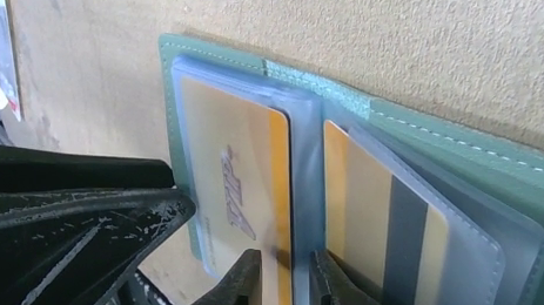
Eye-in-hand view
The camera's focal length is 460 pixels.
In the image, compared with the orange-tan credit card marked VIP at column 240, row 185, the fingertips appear lower.
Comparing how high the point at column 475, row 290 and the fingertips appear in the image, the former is lower.
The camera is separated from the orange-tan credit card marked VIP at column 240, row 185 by 16.0 centimeters.
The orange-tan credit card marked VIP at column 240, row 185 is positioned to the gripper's left.
